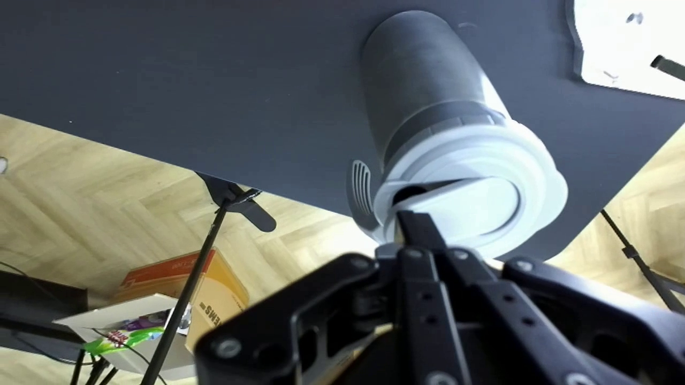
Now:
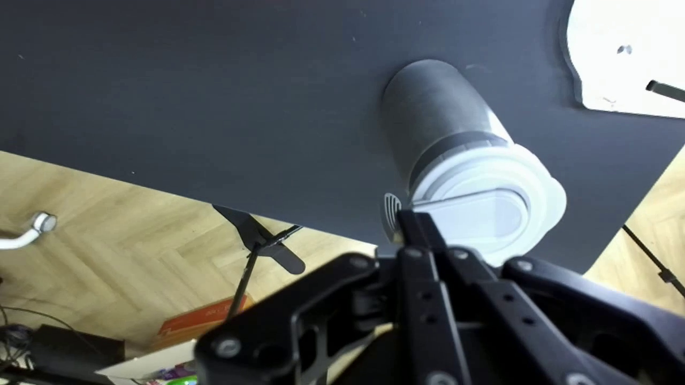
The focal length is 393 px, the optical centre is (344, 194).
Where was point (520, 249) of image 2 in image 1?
[511, 244]
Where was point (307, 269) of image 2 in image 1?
[278, 228]
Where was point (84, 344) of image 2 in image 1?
[43, 292]
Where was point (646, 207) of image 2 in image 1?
hidden
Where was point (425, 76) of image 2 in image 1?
[414, 29]
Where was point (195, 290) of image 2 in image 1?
[160, 243]
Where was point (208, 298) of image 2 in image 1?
[175, 251]
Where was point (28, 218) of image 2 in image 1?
out of view
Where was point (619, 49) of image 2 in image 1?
[629, 17]
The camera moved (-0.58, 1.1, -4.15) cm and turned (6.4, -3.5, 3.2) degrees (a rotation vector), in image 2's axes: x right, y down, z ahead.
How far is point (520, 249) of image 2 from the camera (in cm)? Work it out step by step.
Match in image 1: (511, 244)
Lens distortion: small
With the camera's turn undone = (511, 244) rotated by (-6.4, 3.5, -3.2) degrees = (548, 281)
Shift in y = 281 - 249 = 32 px
Pixels from centre = 281 - 194 = 87 px
Depth = (focal length · move down - pixels from centre · move ahead) / shift = (393 · 1.1 - 87 · (-4.15)) / 32 = (432.3 - (-361.05)) / 32 = 793.35 / 32 = 24.8 cm
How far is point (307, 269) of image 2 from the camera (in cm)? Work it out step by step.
Match in image 1: (278, 228)
Lens distortion: small
With the camera's turn undone = (278, 228) rotated by (-6.4, 3.5, -3.2) degrees = (305, 275)
Shift in y = 275 - 269 = 6 px, too small to triangulate
Depth ≈ 152.3 cm
